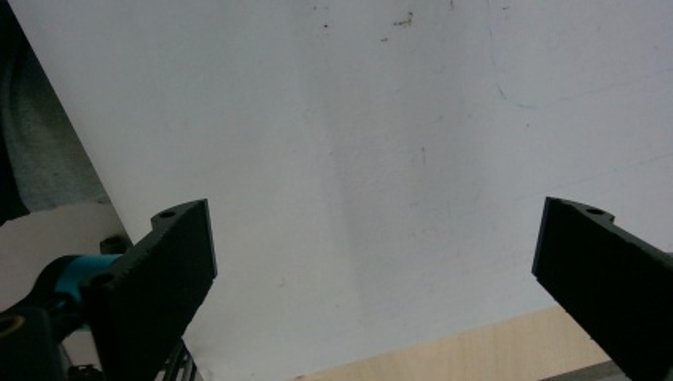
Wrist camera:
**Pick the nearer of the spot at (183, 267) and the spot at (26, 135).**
Checking the spot at (183, 267) against the spot at (26, 135), the one with less depth is the spot at (183, 267).

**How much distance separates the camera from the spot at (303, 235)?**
From the viewpoint of this photo, the spot at (303, 235) is 276 mm away.

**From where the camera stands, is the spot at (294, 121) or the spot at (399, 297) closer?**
The nearer to the camera, of the spot at (294, 121) and the spot at (399, 297), is the spot at (294, 121).

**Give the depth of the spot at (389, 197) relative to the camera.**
The spot at (389, 197) has a depth from the camera of 273 mm.

